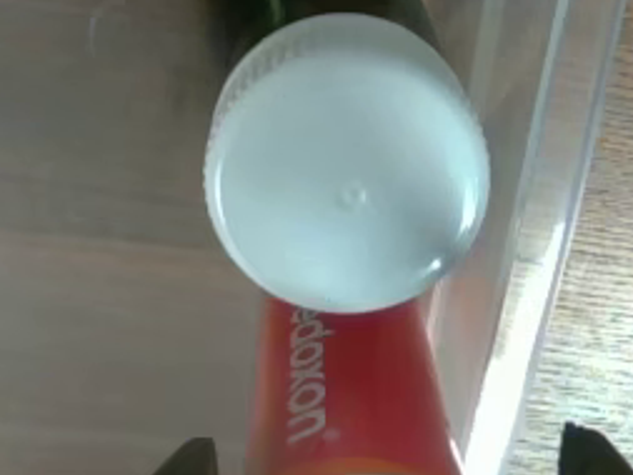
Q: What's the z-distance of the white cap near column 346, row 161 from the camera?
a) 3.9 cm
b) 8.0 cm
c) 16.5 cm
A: b
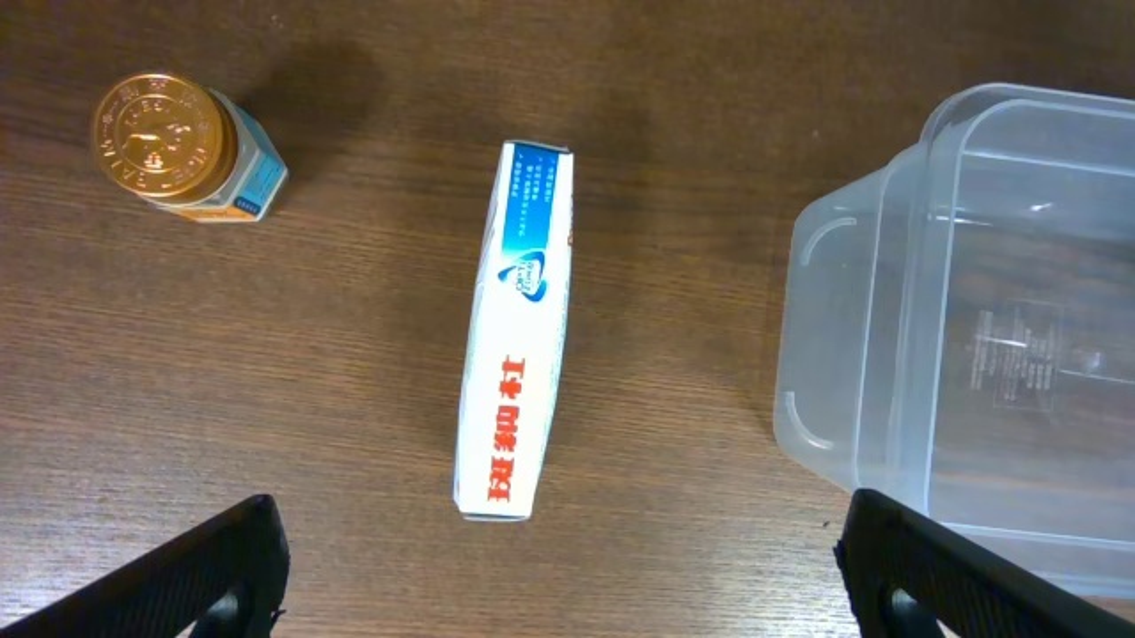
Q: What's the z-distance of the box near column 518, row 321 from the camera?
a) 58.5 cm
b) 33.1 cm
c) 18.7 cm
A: c
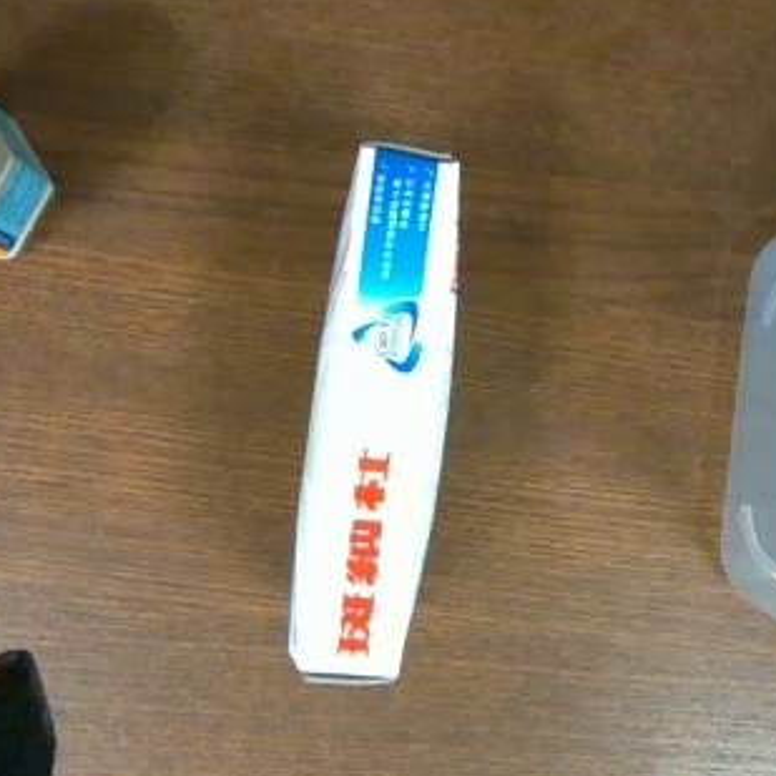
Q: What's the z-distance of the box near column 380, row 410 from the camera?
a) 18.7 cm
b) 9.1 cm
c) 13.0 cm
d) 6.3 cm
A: a
